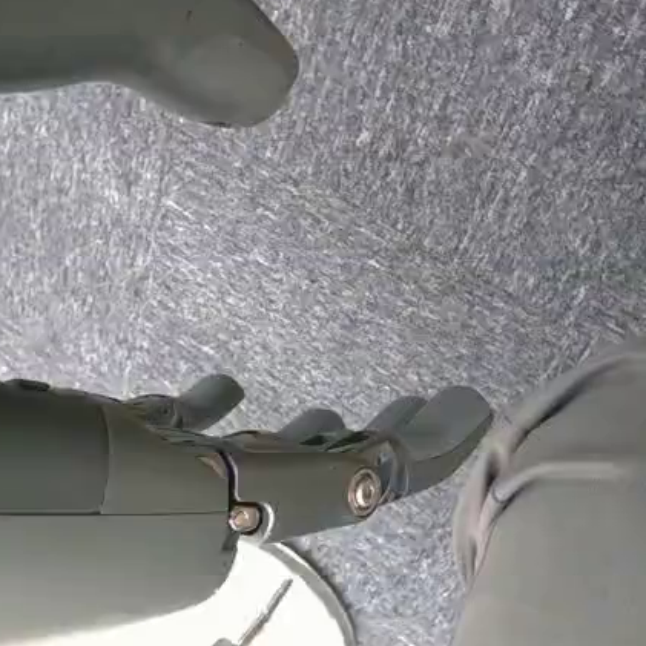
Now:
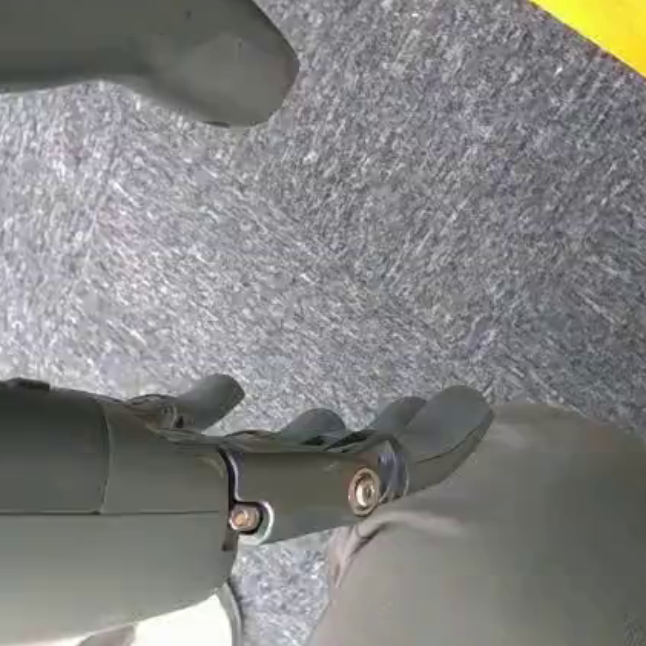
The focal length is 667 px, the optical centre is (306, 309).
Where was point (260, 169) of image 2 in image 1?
[312, 160]
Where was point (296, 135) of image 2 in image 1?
[345, 118]
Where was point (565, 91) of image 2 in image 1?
[628, 17]
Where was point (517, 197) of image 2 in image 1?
[590, 140]
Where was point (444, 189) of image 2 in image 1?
[509, 146]
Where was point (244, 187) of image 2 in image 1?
[299, 182]
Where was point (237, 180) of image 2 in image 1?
[290, 175]
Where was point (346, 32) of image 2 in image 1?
[382, 3]
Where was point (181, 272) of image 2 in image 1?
[246, 279]
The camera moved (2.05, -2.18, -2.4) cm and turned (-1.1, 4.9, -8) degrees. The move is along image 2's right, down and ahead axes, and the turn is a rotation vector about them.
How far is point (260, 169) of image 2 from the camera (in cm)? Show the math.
Match in image 1: (312, 160)
Lens distortion: small
Corrected for the turn = (312, 160) rotated by (1.1, -4.9, 8) degrees = (277, 145)
Parallax in y = 145 - 169 = -24 px
Pixels from centre = 145 - 309 = -164 px
Depth = (focal length · move down - pixels from centre · move ahead) / parallax = (667 · (-2.18) - (-164) · (-2.4)) / (-24) = (-1454.06 - 393.6) / (-24) = -1847.66 / (-24) = 77.0 cm
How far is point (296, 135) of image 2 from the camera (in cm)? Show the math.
Match in image 1: (345, 118)
Lens distortion: small
Corrected for the turn = (345, 118) rotated by (1.1, -4.9, 8) degrees = (315, 108)
Parallax in y = 108 - 135 = -27 px
Pixels from centre = 108 - 309 = -201 px
Depth = (focal length · move down - pixels from centre · move ahead) / parallax = (667 · (-2.18) - (-201) · (-2.4)) / (-27) = (-1454.06 - 482.4) / (-27) = -1936.46 / (-27) = 71.7 cm
